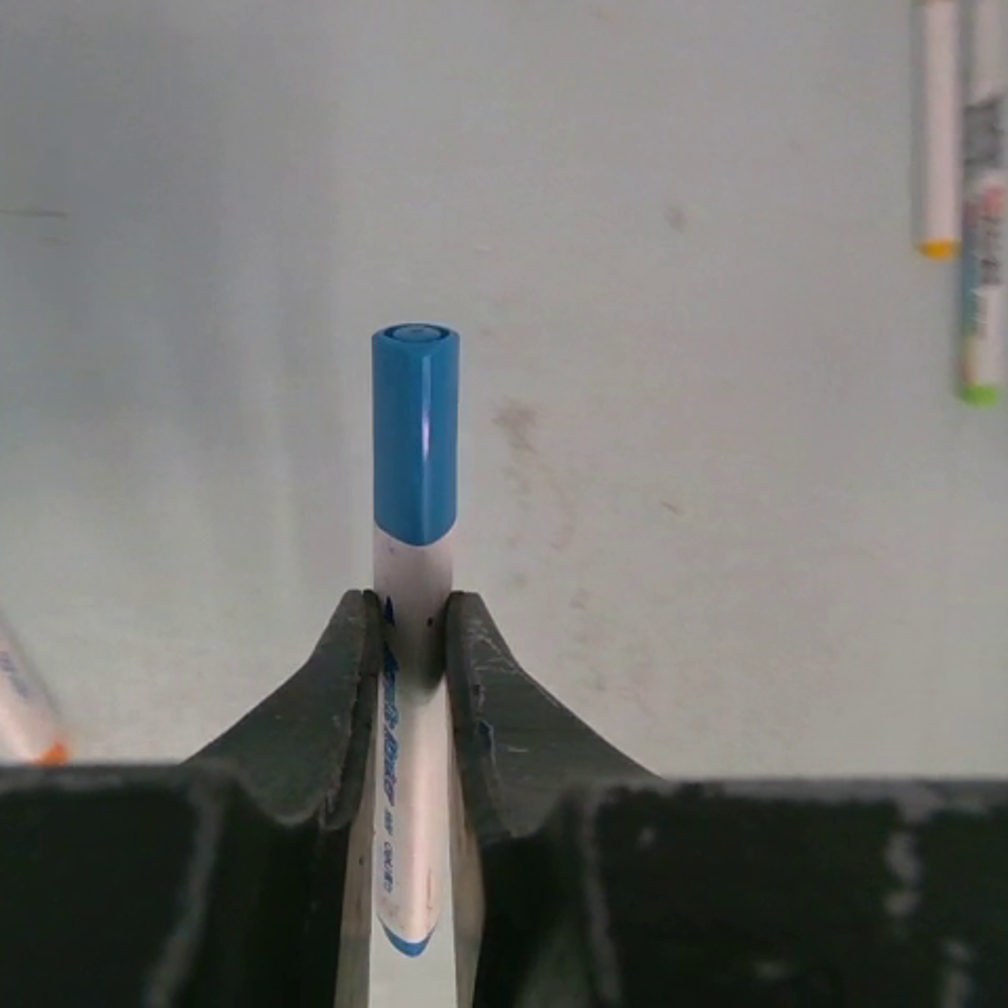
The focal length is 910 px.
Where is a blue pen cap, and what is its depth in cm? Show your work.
Position in the image: (414, 347)
Opposite edges: (415, 324), (415, 544)
Apparent size = 544 − 324 = 220 px
Real size ≈ 3.2 cm
Distance = focal length × real size ÷ apparent size = 910 × 3.2 ÷ 220 = 13.2 cm
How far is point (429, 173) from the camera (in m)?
0.21
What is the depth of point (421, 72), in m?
0.20
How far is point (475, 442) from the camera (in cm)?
22.2
